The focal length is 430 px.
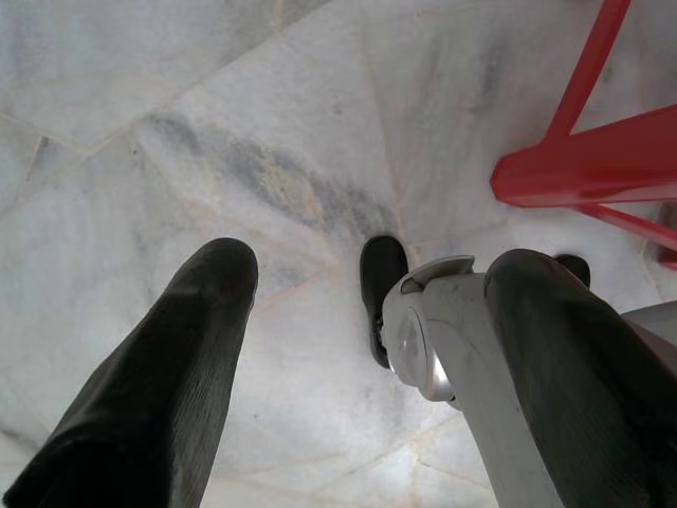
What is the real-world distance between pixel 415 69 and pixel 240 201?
30.3cm

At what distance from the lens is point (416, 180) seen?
603mm

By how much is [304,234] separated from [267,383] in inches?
9.08

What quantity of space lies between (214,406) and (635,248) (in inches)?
28.17

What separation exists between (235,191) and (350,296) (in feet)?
0.73

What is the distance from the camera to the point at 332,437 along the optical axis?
650mm

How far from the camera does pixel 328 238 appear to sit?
2.011ft

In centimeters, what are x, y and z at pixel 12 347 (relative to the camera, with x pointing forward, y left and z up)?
(63.9, 49.2, -14.3)

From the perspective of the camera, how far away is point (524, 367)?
0.272 feet

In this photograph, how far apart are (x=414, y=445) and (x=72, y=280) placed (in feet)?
1.86

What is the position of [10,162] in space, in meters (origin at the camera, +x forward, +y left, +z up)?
(0.602, 0.466, 0.127)

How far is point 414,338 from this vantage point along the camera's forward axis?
0.29 m

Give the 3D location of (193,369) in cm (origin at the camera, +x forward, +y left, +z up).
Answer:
(6.3, 2.2, -1.7)

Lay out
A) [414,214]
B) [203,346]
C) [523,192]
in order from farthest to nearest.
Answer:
[414,214] → [523,192] → [203,346]

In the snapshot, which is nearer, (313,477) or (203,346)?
(203,346)

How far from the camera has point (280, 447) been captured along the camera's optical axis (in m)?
0.65

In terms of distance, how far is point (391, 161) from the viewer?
0.60m

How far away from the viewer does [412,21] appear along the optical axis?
1.885 feet

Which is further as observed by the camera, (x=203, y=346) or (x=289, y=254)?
(x=289, y=254)

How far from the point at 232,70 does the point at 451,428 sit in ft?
2.00

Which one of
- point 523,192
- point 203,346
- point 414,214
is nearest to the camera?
point 203,346

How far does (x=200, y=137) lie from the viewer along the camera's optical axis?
1.952 feet

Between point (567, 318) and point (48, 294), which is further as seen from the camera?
point (48, 294)
